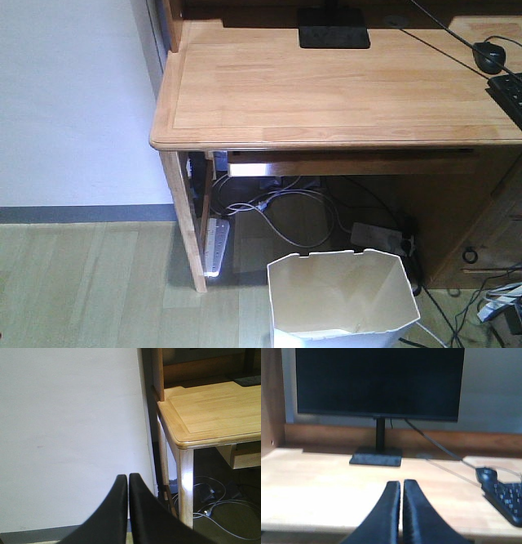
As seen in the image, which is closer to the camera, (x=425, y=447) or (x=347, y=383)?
(x=347, y=383)

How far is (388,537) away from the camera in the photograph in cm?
7.5

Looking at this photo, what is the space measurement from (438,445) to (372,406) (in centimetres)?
33.1

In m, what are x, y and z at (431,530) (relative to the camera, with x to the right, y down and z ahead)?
(0.012, 0.026, 0.077)

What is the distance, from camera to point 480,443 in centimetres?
103.8

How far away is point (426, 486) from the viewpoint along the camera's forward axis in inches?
27.79

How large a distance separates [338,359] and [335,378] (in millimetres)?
59

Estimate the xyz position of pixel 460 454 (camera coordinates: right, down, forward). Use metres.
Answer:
(0.278, 0.033, 0.996)

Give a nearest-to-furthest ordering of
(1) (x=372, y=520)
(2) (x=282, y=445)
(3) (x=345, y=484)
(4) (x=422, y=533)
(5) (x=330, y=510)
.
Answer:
1. (4) (x=422, y=533)
2. (1) (x=372, y=520)
3. (5) (x=330, y=510)
4. (3) (x=345, y=484)
5. (2) (x=282, y=445)

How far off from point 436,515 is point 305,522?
41.7cm

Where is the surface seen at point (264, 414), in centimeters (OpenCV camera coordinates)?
(-41.2, -10.5, 83.5)

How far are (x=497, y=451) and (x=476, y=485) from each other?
1.260 feet

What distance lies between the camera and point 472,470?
84.1 cm

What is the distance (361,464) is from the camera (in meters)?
0.844

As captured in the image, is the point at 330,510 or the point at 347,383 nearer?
the point at 330,510

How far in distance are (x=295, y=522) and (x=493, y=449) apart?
82.4cm

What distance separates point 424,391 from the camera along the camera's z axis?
81.0 cm

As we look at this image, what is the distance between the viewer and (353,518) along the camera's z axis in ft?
1.851

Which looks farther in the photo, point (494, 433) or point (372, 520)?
point (494, 433)

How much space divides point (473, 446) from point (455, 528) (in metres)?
0.580

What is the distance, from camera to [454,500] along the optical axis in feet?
2.083

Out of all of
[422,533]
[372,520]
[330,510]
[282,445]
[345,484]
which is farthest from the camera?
[282,445]

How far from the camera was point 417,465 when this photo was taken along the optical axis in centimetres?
86.3
